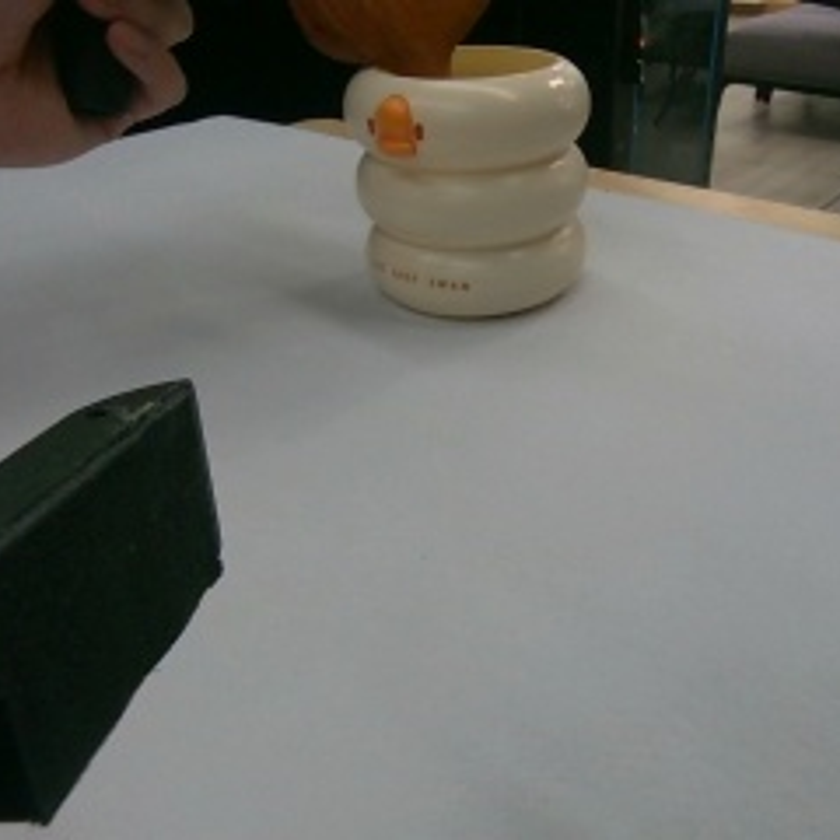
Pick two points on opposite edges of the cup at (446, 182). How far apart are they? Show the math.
Actual span ≈ 9.7 cm
Opposite edges: (358, 182), (586, 182)
Span in pixels = 586 - 358 = 228 px
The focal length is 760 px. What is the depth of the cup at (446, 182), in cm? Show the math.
Depth = focal length * actual span / span in pixels = 760 * 9.7 / 228 = 32.3 cm
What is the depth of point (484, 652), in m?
0.192
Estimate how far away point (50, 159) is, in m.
0.302
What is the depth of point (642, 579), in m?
0.212
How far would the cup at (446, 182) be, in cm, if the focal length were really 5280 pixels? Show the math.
Depth = focal length * actual span / span in pixels = 5280 * 9.7 / 228 = 224.6 cm
